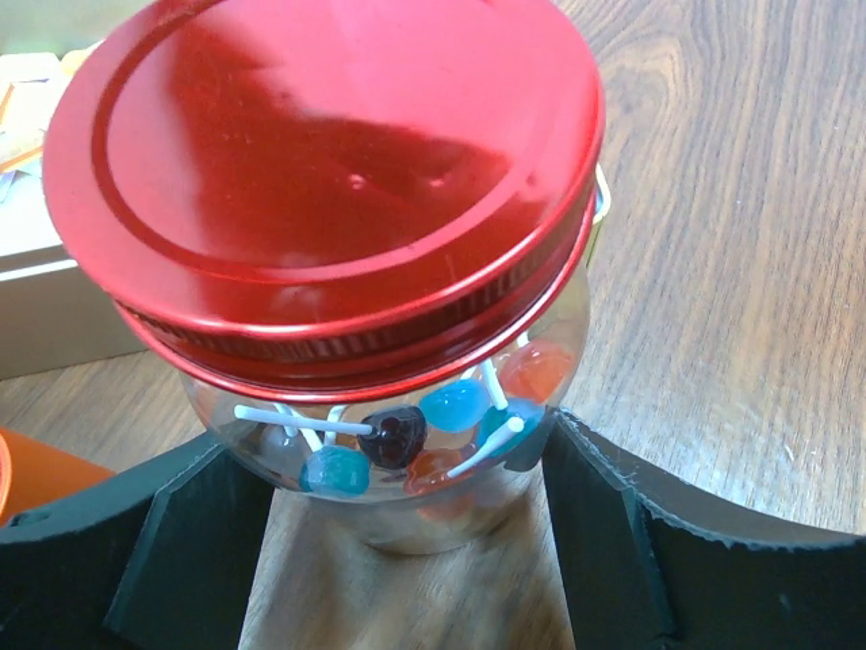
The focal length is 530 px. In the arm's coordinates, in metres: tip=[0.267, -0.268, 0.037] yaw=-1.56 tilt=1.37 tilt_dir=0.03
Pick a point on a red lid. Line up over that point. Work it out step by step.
Red lid: at (322, 197)
Going straight down, the gripper lands at: (412, 416)
Offset right in the image: about 0.006 m (measured in the arm's xy plane; from this camera angle, the point appears left of the landing spot)
Offset up in the image: about -0.015 m (measured in the arm's xy plane; from this camera angle, the point appears above the landing spot)
Image right, in the arm's axes = (cos(yaw), sin(yaw)) = (cos(-1.56), sin(-1.56)) = (0.011, -1.000)
Image up, in the arm's axes = (-sin(yaw), cos(yaw)) = (1.000, 0.011)
Move = offset right * image right + offset up * image up = 0.006 * (0.011, -1.000) + (-0.015) * (1.000, 0.011) = (-0.015, -0.006) m
Target = tip + move = (0.267, -0.268) + (-0.015, -0.006) = (0.252, -0.274) m
Length of the move = sqrt((-0.015)^2 + (-0.006)^2) = 0.016 m
Already lined up (within 0.02 m)? 0.016 < 0.02, so yes
